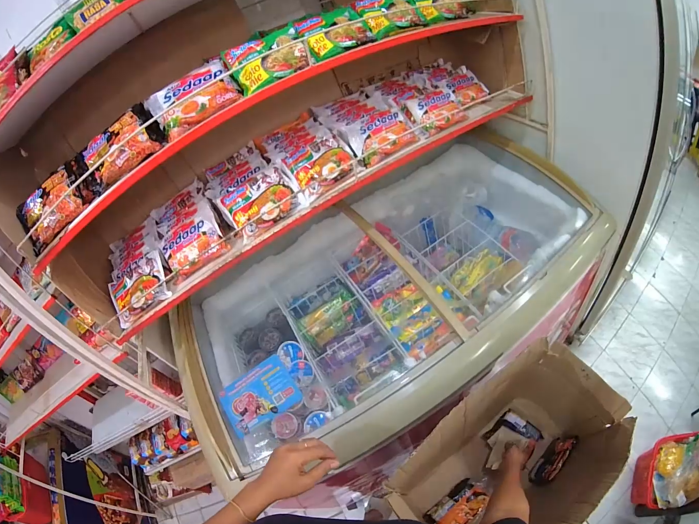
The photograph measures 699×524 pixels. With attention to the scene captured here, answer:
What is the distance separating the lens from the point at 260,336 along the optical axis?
960mm

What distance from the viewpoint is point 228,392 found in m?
0.599

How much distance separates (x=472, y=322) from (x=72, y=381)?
1.066 meters

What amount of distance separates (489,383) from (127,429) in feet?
3.633

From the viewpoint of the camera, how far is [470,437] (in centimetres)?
71.8

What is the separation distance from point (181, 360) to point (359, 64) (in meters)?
0.888

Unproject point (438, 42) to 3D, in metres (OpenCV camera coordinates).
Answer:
(0.283, -0.676, 0.773)

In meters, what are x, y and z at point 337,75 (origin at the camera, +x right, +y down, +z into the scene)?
(-0.024, -0.496, 0.731)

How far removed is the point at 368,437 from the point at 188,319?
1.817 feet

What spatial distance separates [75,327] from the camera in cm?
72.5

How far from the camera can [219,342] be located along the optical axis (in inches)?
31.87

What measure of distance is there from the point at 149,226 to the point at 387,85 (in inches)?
28.56

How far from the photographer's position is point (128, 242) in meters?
0.645

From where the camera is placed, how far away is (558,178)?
73.6 cm

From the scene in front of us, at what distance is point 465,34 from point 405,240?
0.678 m

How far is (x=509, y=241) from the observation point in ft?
2.710

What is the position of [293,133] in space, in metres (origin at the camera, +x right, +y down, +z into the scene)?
(-0.129, -0.307, 0.702)

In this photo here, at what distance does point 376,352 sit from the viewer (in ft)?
2.621
